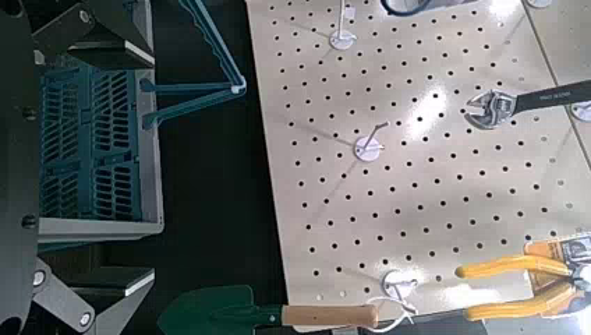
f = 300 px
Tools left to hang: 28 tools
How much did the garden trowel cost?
I can't tell the trowel's price from the photo.

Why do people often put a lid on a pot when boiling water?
A lid keeps heat in, so the water boils faster.

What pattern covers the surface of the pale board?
Rows of small round holes

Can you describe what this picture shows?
A pale pegboard holds tools including an adjustable wrench and yellow-handled pliers, with a green trowel at the bottom and a teal slatted crate on the left beside parts of a gripper.

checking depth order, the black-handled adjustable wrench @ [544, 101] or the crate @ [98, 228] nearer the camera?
Going with the crate.

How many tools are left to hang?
28 tools

